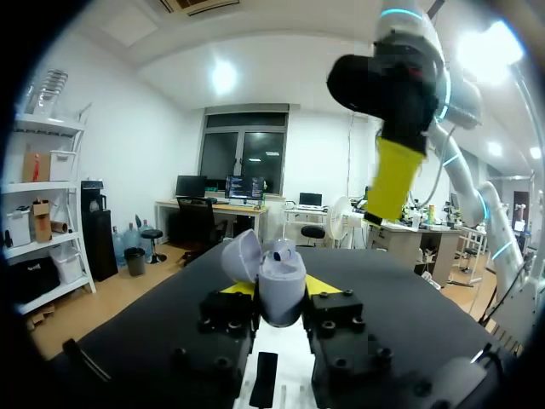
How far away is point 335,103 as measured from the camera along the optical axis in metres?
2.496

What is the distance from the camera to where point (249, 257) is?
0.326ft

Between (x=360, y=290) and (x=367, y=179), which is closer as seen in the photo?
(x=360, y=290)

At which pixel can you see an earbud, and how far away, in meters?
(281, 251), 0.100 meters

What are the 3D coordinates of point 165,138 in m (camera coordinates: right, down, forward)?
(-1.843, -1.121, 2.285)

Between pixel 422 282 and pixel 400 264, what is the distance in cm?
16.1

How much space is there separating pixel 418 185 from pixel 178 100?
430.1 cm

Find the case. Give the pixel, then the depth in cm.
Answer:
[279,276], 8.5 cm

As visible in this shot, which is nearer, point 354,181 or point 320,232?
point 320,232

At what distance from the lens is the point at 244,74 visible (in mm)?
1872

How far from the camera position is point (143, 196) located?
1991mm

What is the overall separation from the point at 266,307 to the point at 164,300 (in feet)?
0.953

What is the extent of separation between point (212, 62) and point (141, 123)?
1.255 m

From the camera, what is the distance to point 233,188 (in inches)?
103.46

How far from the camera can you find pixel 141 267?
143.4 cm

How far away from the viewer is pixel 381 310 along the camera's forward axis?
267mm

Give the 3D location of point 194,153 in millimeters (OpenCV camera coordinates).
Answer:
(-1684, -1069, 3111)

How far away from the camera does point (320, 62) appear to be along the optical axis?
60.53 inches

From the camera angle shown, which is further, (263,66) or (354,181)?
(354,181)
